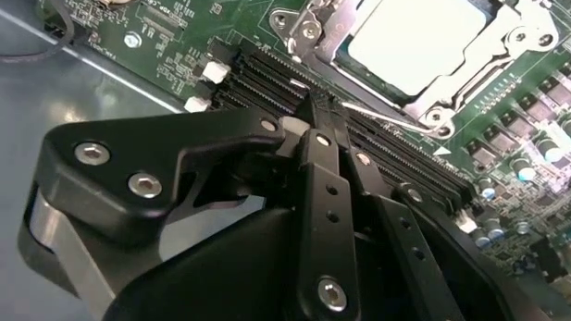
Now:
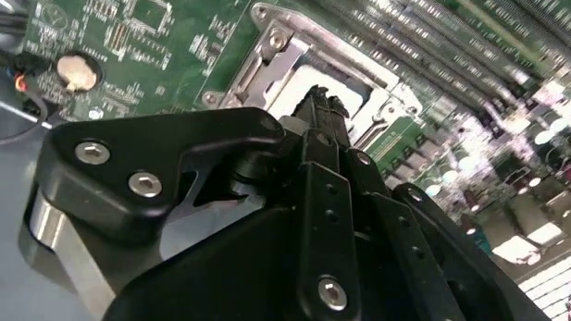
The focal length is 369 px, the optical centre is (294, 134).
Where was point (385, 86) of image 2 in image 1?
[516, 3]
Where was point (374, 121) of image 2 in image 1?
[493, 56]
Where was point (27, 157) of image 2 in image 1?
[46, 84]
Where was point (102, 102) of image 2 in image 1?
[141, 24]
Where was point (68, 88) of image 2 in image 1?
[102, 0]
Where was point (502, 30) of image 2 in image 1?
out of view
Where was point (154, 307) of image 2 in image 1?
on the gripper
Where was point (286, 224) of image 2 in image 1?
on the gripper
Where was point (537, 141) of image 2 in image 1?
out of view
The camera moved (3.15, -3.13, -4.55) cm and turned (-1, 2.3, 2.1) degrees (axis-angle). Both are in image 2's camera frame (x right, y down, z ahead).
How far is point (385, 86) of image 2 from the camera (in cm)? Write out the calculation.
Match in image 1: (516, 3)
Lens distortion: small
With the camera's turn undone = (516, 3) rotated by (1, -2.3, -2.1) degrees = (493, -9)
Parallax in x = 493 − 385 = 108 px
Pixels from centre = 493 − 294 = 199 px
Depth = (focal length × move right − pixels from centre × move ahead) ÷ parallax = (369 × 3.15 − 199 × (-4.55)) ÷ 108 = (1162.35 − (-905.45)) ÷ 108 = 2067.8 ÷ 108 = 19.1 cm
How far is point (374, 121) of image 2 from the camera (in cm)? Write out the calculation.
Match in image 1: (493, 56)
Lens distortion: small
With the camera's turn undone = (493, 56) rotated by (1, -2.3, -2.1) degrees = (472, 44)
Parallax in x = 472 − 374 = 98 px
Pixels from centre = 472 − 294 = 178 px
Depth = (focal length × move right − pixels from centre × move ahead) ÷ parallax = (369 × 3.15 − 178 × (-4.55)) ÷ 98 = (1162.35 − (-809.9)) ÷ 98 = 1972.25 ÷ 98 = 20.1 cm
